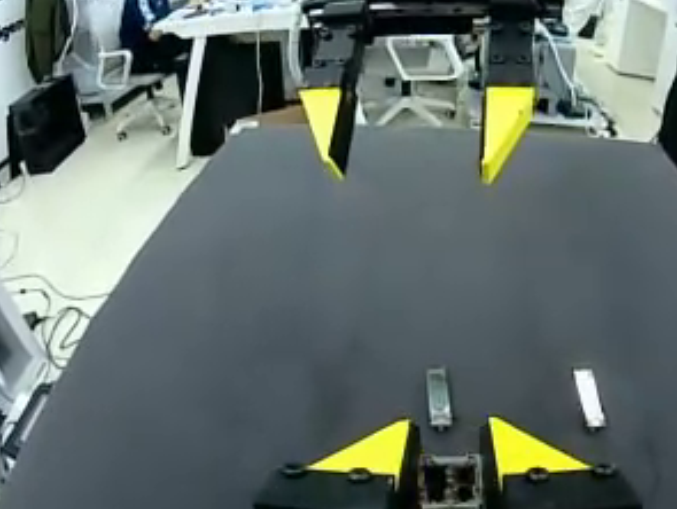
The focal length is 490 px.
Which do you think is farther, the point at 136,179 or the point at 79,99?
the point at 79,99

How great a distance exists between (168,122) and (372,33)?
310.9cm

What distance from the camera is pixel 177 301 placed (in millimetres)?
461

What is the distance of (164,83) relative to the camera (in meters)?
3.225

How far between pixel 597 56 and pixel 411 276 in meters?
4.282

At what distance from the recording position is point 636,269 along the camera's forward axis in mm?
407

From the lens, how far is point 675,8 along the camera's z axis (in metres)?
2.252

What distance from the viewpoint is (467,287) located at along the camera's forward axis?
0.426 m

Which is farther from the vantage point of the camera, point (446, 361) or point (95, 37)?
point (95, 37)

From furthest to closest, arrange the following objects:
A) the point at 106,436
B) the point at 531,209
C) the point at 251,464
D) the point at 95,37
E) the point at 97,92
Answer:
the point at 97,92 → the point at 95,37 → the point at 531,209 → the point at 106,436 → the point at 251,464

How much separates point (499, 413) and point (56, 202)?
276.9 cm

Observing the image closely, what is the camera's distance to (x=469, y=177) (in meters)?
0.576

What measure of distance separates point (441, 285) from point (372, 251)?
0.280ft

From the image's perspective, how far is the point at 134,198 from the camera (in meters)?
2.312

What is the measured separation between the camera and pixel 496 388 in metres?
0.335

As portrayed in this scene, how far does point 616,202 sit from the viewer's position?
0.502m

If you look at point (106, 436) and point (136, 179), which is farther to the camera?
point (136, 179)

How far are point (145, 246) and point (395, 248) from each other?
29.5 cm

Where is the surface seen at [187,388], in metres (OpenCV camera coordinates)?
(-0.128, 0.107, 0.375)

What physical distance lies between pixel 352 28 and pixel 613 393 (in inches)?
12.05

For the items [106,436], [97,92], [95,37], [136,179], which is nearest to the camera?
[106,436]

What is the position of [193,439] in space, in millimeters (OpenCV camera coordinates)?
(-115, 135, 336)

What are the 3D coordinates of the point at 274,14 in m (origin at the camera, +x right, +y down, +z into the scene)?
(-0.341, -1.058, 1.993)
